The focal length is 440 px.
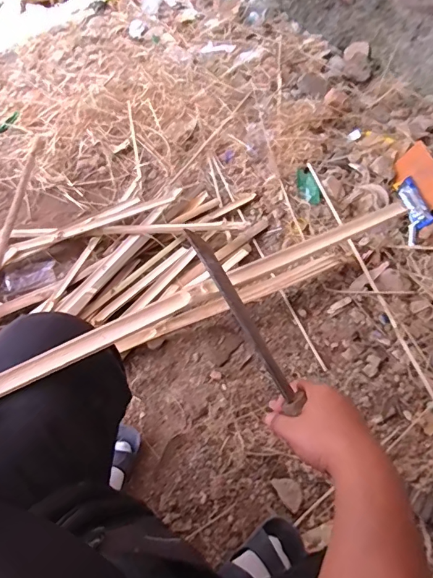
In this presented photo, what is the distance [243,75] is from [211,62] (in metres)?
0.137

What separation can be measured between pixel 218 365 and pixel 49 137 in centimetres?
84.4

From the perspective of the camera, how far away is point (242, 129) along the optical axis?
1287 millimetres

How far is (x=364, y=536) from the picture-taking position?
0.347 meters

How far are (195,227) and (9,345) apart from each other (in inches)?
25.80

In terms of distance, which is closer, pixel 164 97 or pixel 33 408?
pixel 33 408

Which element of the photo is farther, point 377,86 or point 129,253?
point 377,86

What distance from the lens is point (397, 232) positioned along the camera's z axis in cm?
109.8

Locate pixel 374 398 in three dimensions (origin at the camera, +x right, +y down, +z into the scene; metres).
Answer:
(0.323, 0.225, 0.908)

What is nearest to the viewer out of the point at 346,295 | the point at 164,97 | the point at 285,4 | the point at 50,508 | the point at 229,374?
the point at 50,508

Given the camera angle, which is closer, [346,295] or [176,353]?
[176,353]

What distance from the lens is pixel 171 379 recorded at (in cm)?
91.3

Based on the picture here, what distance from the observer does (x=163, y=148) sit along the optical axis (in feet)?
4.233

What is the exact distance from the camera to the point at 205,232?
108.8cm

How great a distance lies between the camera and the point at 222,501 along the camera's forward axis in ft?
2.573

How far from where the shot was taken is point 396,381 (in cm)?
93.2

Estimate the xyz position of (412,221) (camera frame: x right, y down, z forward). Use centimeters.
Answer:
(47.3, -16.4, 108.0)

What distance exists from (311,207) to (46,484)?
0.927 meters

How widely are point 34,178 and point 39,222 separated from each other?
146 millimetres

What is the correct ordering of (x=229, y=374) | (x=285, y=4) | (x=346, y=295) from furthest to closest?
(x=285, y=4), (x=346, y=295), (x=229, y=374)

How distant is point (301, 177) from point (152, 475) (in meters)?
0.829

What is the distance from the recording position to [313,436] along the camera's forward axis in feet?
1.393

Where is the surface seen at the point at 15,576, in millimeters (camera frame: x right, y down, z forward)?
(-182, 261, 385)
